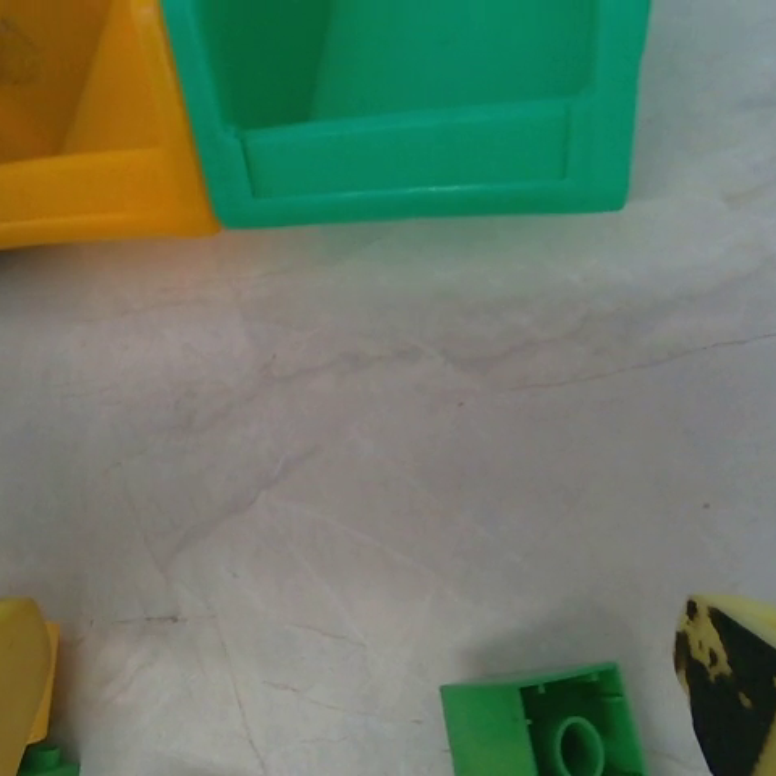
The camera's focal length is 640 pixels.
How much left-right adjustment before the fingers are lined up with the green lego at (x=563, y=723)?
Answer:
Roughly 0.044 metres right for the green lego at (x=563, y=723).
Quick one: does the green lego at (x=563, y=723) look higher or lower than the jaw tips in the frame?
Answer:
The green lego at (x=563, y=723) is lower in the frame.
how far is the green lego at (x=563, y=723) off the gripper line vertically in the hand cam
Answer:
It's 0.051 metres down.
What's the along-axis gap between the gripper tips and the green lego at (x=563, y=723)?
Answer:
That'd be 0.022 metres.
